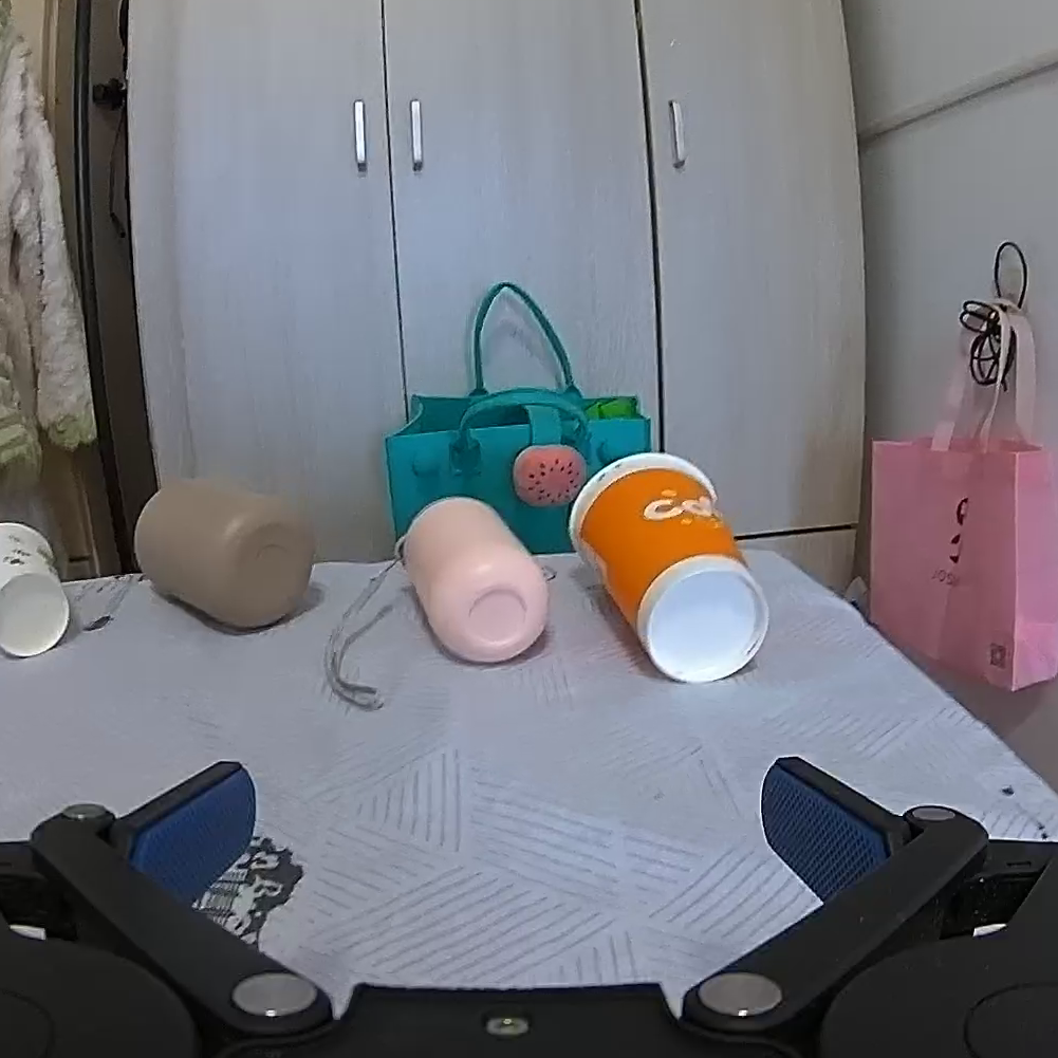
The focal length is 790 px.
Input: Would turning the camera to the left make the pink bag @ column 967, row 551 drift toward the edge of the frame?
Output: yes
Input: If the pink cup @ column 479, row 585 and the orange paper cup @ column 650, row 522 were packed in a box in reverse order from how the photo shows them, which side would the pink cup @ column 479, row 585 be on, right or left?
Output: right
